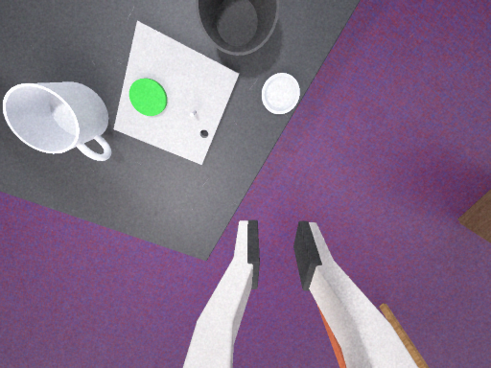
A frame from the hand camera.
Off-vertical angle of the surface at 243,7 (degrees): 90°
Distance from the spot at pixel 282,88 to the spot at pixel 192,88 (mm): 139 mm
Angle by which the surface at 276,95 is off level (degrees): 0°
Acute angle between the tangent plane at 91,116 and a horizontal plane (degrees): 90°
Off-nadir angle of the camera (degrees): 26°
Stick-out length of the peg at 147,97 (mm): 10 mm
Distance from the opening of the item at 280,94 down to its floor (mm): 9 mm
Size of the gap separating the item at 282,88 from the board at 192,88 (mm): 40 mm
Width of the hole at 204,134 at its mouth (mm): 14 mm
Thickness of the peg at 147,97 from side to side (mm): 52 mm
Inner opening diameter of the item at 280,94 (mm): 51 mm
